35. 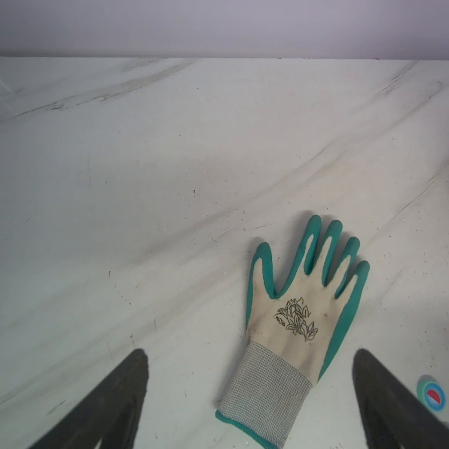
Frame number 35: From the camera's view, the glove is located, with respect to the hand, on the right.
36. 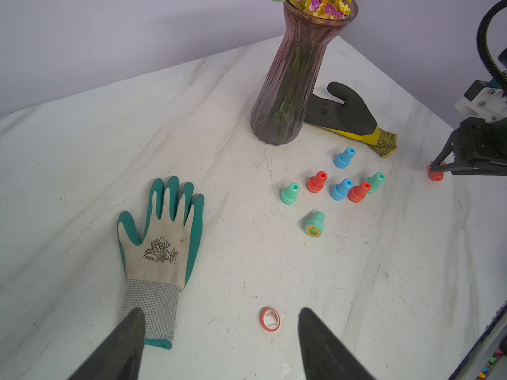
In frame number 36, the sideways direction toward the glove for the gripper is left.
